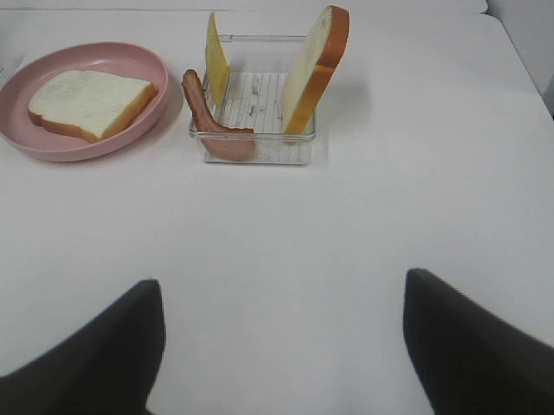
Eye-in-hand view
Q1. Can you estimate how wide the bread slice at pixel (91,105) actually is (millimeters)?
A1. 130 millimetres.

